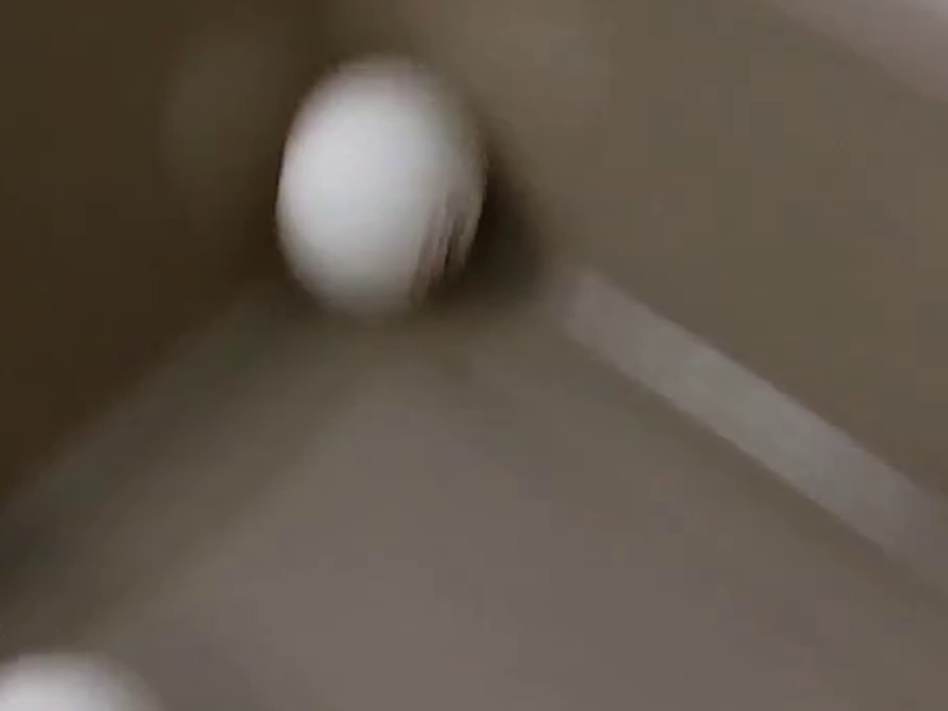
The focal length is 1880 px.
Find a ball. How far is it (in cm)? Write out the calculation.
Location: (387, 150)
Edges: (360, 315), (402, 61)
Size in pixels = sqrt((402 - 360)^2 + (315 - 61)^2) = 257 px
Actual size ≈ 4.8 cm
Distance = focal length * actual size / size in pixels = 1880 * 4.8 / 257 = 35.1 cm
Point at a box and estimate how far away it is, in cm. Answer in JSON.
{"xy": [776, 587], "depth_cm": 31.2}
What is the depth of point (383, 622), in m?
0.316
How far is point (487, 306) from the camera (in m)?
0.351
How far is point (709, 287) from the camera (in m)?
0.338
